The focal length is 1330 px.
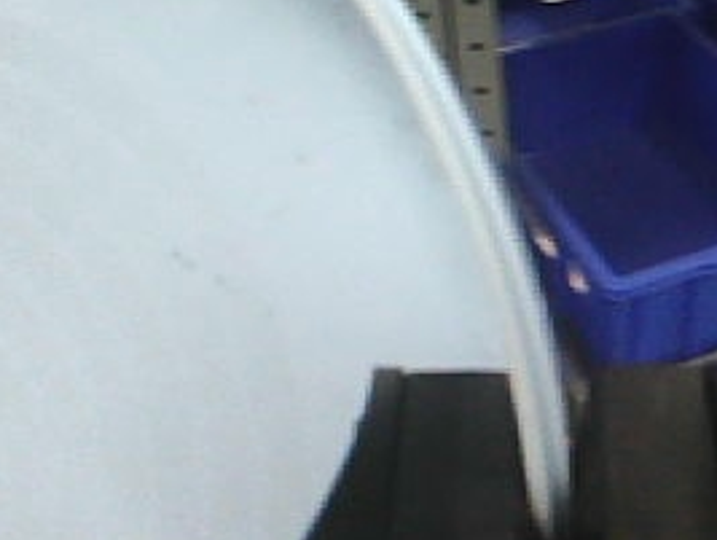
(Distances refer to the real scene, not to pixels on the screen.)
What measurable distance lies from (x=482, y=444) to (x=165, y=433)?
70mm

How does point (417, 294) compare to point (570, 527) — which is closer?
point (570, 527)

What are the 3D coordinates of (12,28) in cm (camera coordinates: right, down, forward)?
(-4.2, -3.0, 16.9)

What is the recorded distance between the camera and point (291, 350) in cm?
15.8

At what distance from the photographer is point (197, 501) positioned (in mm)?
166

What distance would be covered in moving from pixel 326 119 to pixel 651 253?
4.607ft

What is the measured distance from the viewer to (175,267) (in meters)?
0.164

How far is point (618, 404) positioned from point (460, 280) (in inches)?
1.50

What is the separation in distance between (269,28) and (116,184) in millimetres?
29

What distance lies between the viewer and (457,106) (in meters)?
0.127

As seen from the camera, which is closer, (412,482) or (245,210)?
(412,482)

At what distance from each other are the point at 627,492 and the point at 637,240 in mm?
1465

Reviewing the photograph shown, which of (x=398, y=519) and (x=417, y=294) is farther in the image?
(x=417, y=294)

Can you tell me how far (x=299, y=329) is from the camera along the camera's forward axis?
15.7cm

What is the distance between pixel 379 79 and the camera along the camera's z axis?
0.141m

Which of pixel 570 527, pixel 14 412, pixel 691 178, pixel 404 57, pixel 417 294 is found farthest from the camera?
pixel 691 178

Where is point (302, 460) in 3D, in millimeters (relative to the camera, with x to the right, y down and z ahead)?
(-6, 21, 159)

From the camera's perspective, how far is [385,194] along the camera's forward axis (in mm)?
148

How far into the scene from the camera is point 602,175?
5.456 ft

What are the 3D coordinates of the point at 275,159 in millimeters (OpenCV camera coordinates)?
(-10, -13, 156)

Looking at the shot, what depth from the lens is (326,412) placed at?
156 mm

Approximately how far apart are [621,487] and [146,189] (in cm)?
8.3

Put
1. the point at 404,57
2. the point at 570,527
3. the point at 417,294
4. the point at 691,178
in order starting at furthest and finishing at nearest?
the point at 691,178, the point at 417,294, the point at 404,57, the point at 570,527
